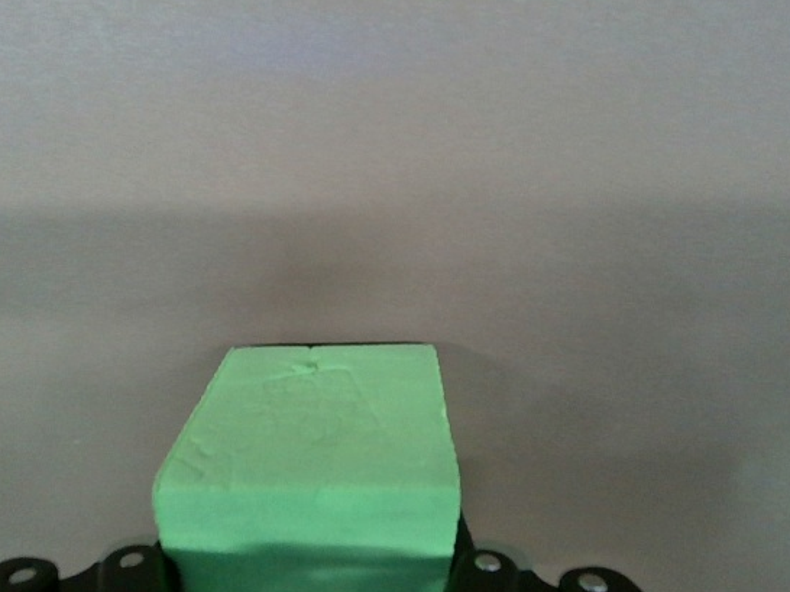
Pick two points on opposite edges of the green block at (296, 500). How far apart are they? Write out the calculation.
Actual span ≈ 6.0 cm
Opposite edges: (154, 500), (459, 500)
Span in the image = 459 − 154 = 305 px
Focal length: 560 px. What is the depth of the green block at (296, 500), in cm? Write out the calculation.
Distance from the camera = focal length × actual span ÷ span in the image = 560 × 6.0 ÷ 305 = 11.0 cm
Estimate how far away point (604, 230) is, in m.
0.154
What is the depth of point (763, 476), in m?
0.180
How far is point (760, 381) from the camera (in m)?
0.168
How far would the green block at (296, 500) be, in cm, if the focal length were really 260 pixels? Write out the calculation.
Distance from the camera = focal length × actual span ÷ span in the image = 260 × 6.0 ÷ 305 = 5.1 cm
